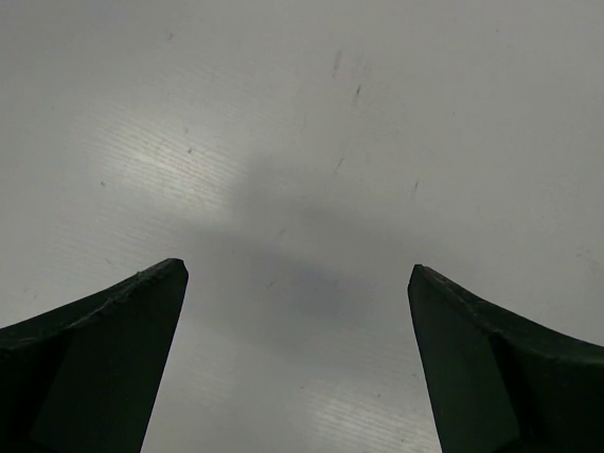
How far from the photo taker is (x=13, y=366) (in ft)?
0.220

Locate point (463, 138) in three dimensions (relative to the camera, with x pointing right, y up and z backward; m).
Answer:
(0.130, 0.071, -0.329)

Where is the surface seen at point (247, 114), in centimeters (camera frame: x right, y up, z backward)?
(-4.0, 8.2, -30.5)

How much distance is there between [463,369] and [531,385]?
30 mm

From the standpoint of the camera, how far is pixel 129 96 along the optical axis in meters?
0.294

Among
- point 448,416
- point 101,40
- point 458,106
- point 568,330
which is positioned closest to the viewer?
point 448,416

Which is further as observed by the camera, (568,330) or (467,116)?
(568,330)

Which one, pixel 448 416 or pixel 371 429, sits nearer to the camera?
pixel 448 416

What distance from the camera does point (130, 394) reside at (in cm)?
11.0

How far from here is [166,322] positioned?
0.137 metres

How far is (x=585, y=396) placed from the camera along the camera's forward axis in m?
0.054

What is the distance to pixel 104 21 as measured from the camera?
0.287 m

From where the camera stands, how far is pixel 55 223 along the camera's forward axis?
0.294m

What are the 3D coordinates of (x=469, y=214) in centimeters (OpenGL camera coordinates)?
(13.7, 1.0, -33.4)

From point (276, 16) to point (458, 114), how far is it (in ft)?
0.523

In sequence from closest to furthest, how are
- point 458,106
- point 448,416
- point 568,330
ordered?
point 448,416 < point 458,106 < point 568,330

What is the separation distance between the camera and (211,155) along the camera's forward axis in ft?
0.999

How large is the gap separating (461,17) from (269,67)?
0.157m

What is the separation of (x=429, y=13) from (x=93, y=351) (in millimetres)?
330

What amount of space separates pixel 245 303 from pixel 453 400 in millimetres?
229

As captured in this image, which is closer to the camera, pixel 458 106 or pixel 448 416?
pixel 448 416

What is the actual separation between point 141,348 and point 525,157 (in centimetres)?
33.0

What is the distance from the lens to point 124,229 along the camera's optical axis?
30.1 centimetres
